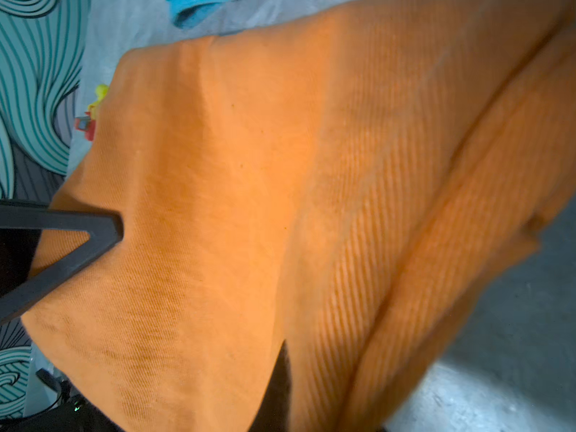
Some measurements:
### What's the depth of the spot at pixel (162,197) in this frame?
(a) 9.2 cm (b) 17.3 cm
b

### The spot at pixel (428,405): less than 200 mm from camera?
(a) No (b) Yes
b

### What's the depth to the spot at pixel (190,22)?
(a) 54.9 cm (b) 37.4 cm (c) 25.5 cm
c

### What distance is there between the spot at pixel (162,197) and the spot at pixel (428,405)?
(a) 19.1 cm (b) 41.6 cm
a

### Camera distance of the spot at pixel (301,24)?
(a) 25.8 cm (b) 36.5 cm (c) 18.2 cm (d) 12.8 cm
d

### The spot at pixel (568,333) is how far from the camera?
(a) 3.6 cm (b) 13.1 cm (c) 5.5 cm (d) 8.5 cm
d

